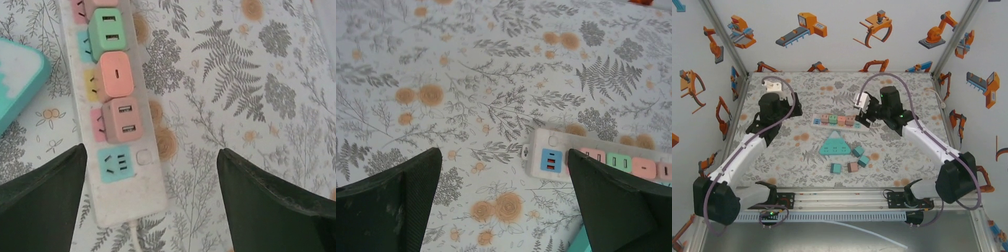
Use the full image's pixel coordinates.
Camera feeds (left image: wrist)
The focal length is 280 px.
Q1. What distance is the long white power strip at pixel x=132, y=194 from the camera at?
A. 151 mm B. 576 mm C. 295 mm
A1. C. 295 mm

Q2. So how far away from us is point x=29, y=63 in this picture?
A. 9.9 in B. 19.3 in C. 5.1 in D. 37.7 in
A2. A. 9.9 in

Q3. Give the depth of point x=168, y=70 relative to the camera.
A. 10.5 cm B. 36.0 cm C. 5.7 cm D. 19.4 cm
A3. B. 36.0 cm

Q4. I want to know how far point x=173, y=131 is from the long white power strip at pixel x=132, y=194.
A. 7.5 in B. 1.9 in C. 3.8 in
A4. C. 3.8 in

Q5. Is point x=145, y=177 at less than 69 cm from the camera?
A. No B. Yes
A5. B. Yes

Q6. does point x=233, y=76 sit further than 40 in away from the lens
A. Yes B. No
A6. B. No

